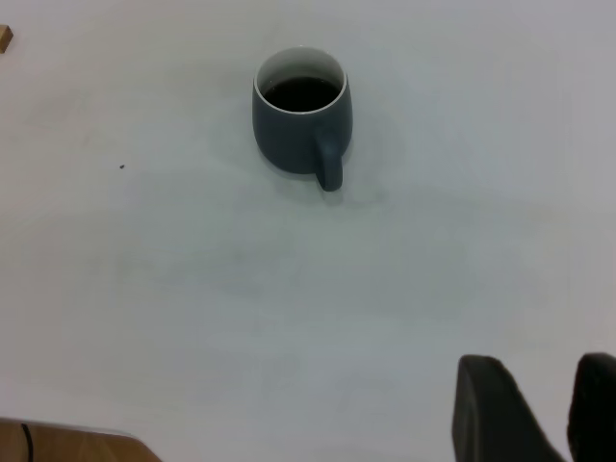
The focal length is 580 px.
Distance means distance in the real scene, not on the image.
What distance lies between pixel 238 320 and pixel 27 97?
0.342m

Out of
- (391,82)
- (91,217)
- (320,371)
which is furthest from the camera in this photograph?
(391,82)

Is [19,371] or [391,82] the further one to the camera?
[391,82]

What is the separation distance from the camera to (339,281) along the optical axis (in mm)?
514

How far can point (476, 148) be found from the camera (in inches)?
23.03

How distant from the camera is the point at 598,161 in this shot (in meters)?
0.577

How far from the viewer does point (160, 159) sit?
1.901 feet

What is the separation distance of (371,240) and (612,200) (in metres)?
0.232

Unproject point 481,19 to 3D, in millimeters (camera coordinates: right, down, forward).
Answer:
(205, -248, 676)

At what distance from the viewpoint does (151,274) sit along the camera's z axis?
0.517 meters

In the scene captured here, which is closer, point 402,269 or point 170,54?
point 402,269

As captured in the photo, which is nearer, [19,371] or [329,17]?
[19,371]

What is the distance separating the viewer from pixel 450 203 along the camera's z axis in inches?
21.79

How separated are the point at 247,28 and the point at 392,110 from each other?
197mm

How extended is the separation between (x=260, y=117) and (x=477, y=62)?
0.891 ft

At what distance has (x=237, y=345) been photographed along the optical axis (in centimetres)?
48.5

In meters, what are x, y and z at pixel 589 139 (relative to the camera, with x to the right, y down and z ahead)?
(0.286, -0.097, 0.590)

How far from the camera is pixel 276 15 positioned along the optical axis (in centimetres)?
68.1

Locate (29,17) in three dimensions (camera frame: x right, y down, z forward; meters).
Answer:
(-0.314, -0.251, 0.678)

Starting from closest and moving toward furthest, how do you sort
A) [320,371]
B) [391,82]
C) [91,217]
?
[320,371] → [91,217] → [391,82]

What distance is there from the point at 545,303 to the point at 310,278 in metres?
0.201

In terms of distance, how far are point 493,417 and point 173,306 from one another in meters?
0.430

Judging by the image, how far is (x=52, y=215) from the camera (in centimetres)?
54.8
